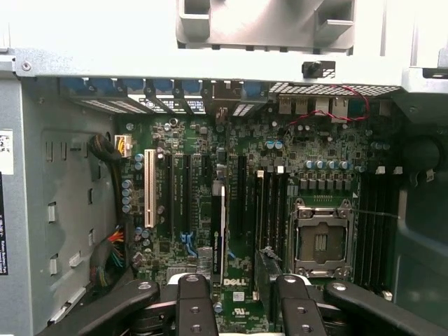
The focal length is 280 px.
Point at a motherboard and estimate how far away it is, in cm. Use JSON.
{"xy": [236, 201], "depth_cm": 31.4}
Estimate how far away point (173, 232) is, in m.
0.32
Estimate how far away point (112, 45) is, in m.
0.32
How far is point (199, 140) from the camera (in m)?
0.31
